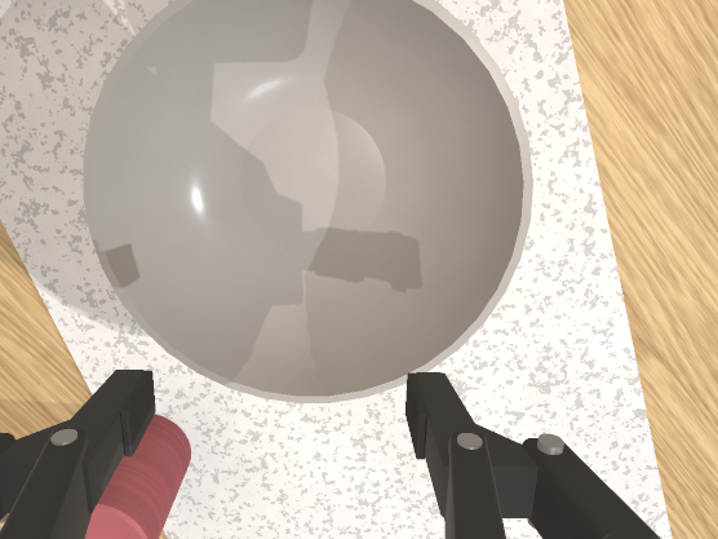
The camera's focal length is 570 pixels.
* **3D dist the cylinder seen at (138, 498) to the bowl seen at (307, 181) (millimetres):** 142
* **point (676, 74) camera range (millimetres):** 223
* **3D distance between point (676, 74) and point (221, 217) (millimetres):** 184
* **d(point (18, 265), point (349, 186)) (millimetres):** 152
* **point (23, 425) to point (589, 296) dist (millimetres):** 272
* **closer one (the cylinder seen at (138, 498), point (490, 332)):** cylinder seen at (138, 498)
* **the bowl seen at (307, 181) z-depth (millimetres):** 227
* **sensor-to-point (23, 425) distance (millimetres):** 273
